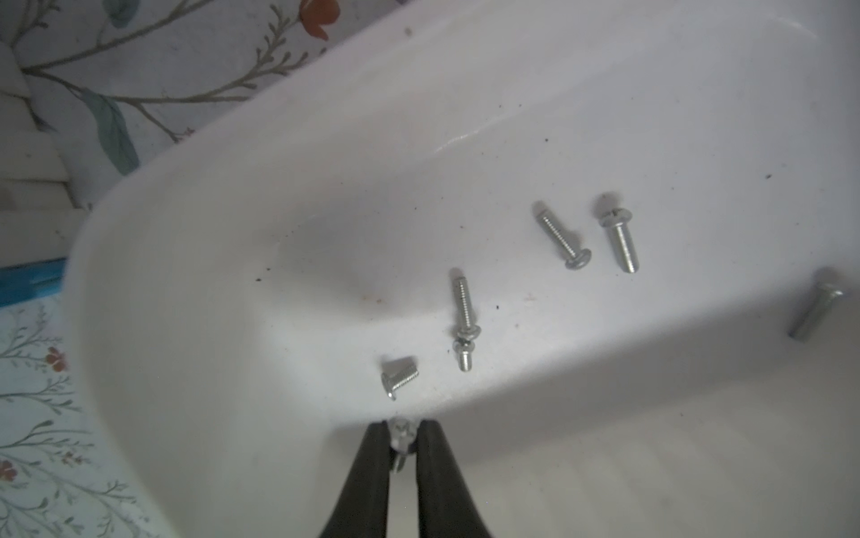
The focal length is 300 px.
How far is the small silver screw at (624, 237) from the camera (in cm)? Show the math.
Physical span ≈ 2.3 cm
Edge pixels: (611, 210), (639, 267)
Span in pixels = sqrt((639 - 611)^2 + (267 - 210)^2) = 64 px
Depth = focal length * physical span / span in pixels = 300 * 2.3 / 64 = 10.8 cm
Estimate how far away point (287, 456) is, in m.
0.129
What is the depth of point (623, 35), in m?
0.093
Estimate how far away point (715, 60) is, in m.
0.092
